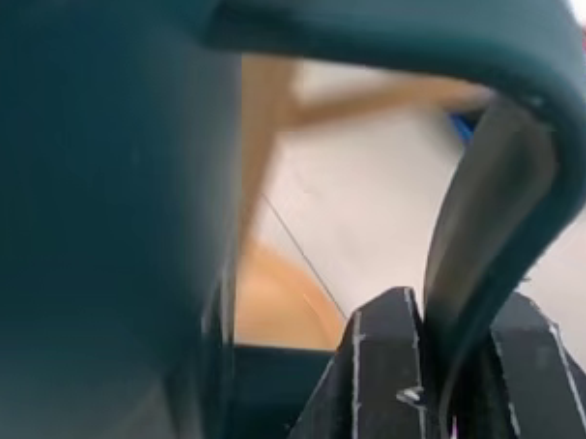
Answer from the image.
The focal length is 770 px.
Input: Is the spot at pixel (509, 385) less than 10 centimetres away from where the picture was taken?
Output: Yes
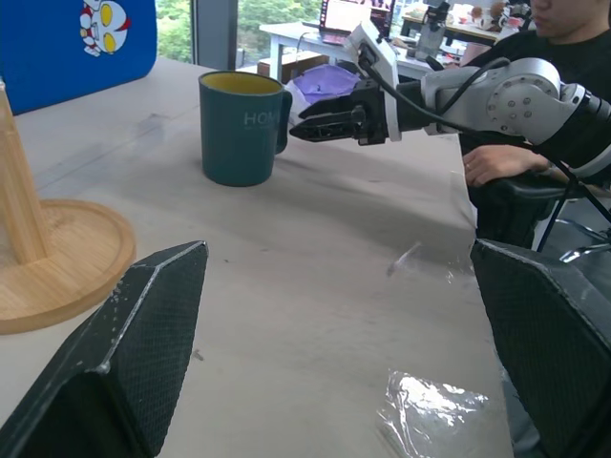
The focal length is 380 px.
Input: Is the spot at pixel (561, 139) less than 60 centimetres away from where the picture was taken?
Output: Yes
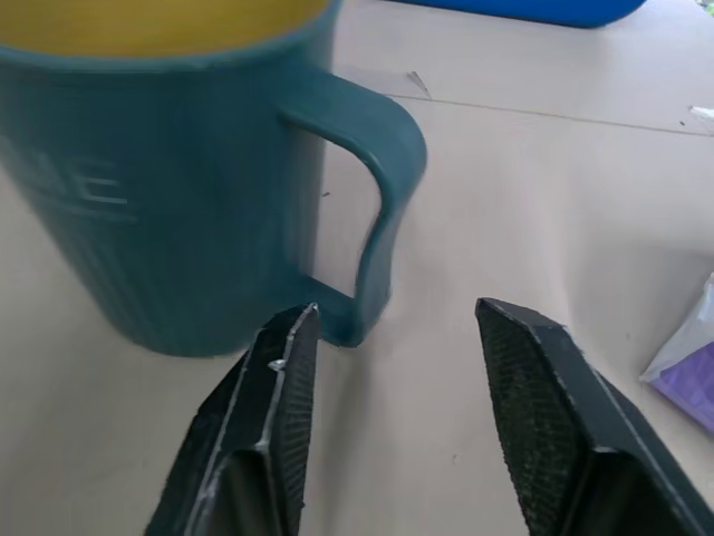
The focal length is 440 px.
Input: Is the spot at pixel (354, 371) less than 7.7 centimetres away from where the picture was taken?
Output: No
